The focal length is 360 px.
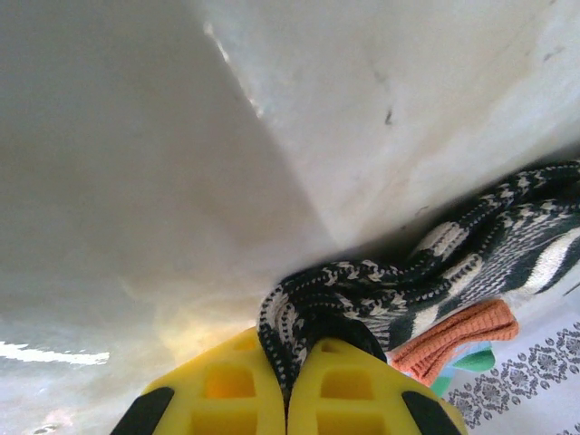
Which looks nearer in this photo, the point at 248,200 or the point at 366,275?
the point at 248,200

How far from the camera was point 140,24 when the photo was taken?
0.099 feet

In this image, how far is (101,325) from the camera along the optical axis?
6.3 centimetres

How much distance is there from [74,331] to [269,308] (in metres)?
0.037

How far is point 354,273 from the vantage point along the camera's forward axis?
81 mm

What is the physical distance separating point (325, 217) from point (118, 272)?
3.6 centimetres

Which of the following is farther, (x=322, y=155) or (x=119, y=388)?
(x=119, y=388)

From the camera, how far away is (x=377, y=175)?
0.207 ft

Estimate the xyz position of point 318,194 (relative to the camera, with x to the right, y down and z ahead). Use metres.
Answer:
(0.006, -0.004, 0.060)

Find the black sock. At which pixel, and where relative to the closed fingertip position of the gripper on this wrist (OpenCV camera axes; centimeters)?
(362, 299), offset (1.8, -1.5, -0.9)

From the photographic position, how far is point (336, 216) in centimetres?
6.8

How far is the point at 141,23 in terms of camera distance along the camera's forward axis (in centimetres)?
3.0

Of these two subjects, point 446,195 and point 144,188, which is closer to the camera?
point 144,188

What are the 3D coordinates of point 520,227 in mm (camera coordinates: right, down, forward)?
(60, 2, 89)

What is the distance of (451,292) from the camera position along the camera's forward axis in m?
0.091

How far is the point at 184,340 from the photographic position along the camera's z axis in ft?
0.269

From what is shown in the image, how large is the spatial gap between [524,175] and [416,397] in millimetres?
61

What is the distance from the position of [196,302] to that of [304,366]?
0.083 ft
